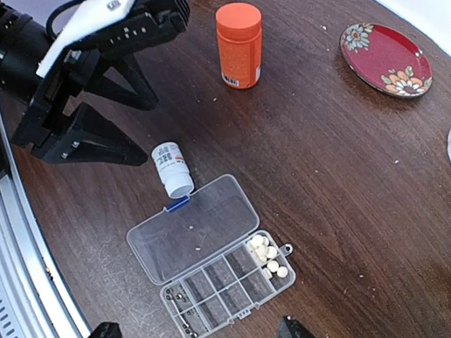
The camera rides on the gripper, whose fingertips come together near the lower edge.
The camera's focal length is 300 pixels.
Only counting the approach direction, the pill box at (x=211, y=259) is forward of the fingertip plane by 179 millimeters.
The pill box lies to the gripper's right.
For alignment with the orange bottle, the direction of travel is right.
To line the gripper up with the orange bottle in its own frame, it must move 100 millimeters up.
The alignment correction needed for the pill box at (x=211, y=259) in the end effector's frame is 16 millimeters right and 111 millimeters down.
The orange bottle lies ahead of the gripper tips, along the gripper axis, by 282 millimeters.
